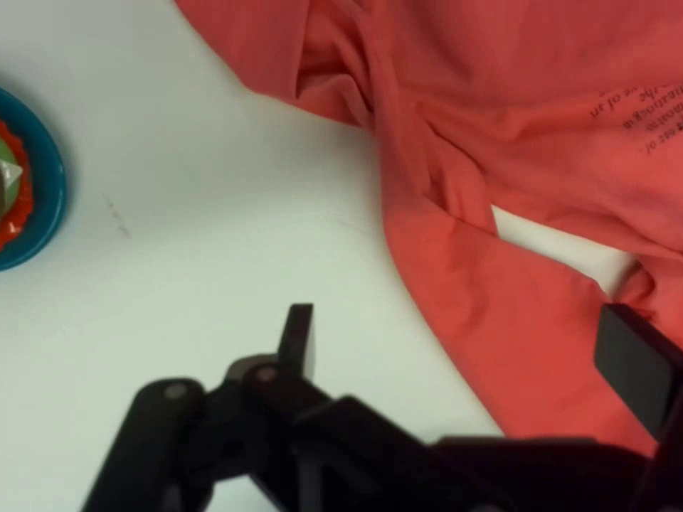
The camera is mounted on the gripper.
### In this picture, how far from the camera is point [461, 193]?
295 millimeters.

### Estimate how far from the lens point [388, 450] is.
85 millimeters.

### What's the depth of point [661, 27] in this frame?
256 millimeters.

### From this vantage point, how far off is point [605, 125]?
296 millimeters.

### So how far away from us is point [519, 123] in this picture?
291 millimeters.

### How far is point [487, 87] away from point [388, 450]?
227 millimeters.

